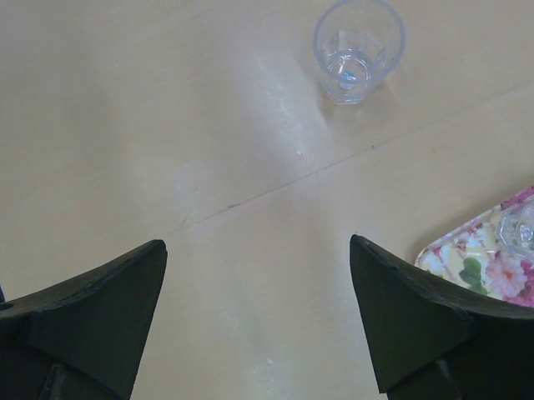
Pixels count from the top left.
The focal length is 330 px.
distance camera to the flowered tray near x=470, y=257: 27.9cm
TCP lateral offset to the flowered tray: right: 17.8cm
